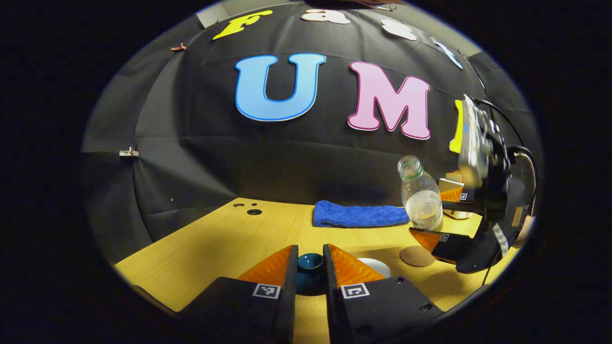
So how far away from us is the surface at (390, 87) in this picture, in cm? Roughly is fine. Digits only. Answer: 40
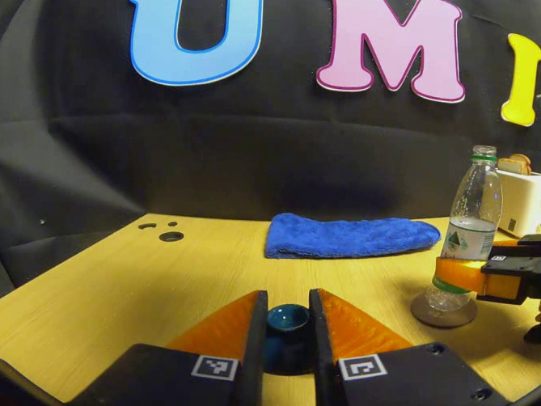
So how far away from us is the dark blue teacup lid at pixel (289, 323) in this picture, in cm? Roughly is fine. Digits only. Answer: 12
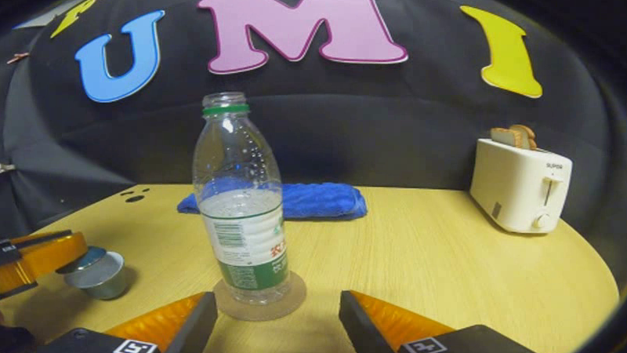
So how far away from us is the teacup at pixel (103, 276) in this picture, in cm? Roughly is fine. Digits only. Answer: 17
